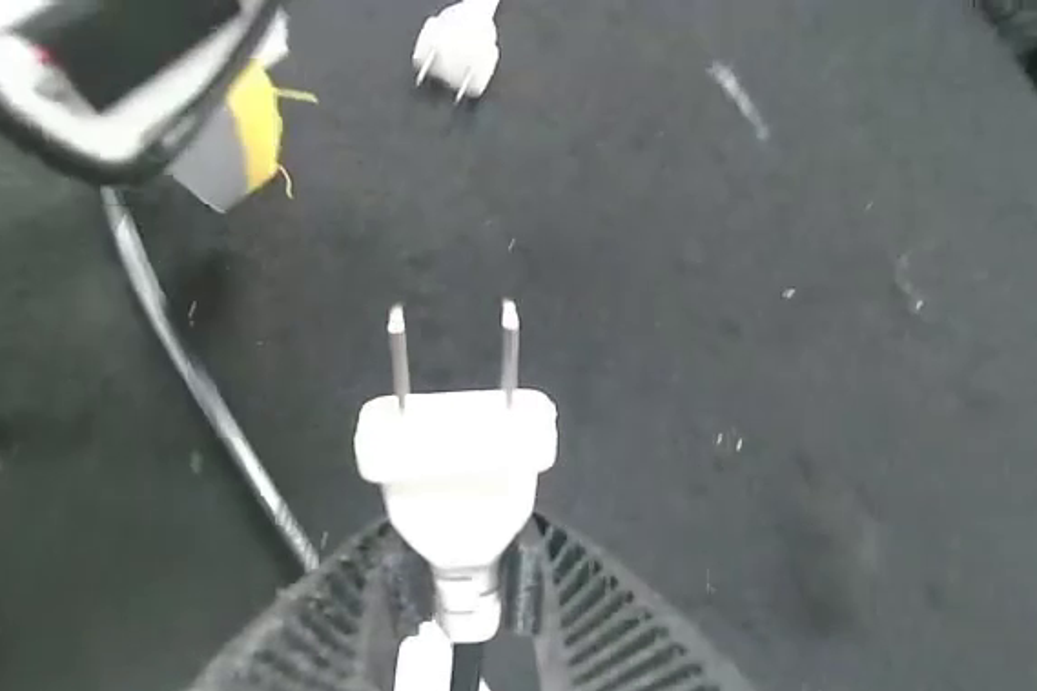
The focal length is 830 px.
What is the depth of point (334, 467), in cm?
20.6
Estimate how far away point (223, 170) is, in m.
0.160
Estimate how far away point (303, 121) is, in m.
0.237
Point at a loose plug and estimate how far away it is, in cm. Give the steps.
Location: (454, 46)
Endpoints: (412, 51), (498, 51)
Size in pixels = 498 - 412 = 86 px
Real size ~ 2.6 cm
Depth = focal length * real size / size in pixels = 830 * 2.6 / 86 = 25.1 cm
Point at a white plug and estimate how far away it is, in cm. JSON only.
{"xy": [454, 456], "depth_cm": 10.7}
